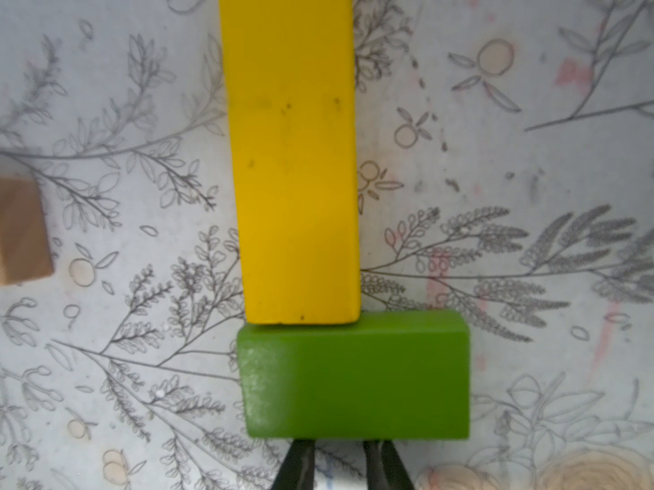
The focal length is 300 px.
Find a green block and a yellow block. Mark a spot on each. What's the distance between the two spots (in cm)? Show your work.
Green block: at (372, 379), depth ≈ 7.7 cm
Yellow block: at (289, 41), depth ≈ 6.7 cm
Difference across the image ≈ 7.5 cm
Depth difference = 7.7 − 6.7 = 1.0 cm
Distance = √(difference across the image² + depth difference²) = √(7.5² + 1.0²) = 7.6 cm
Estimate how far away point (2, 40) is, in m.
0.087
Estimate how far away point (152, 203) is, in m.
0.091
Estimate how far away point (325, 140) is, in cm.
6.9
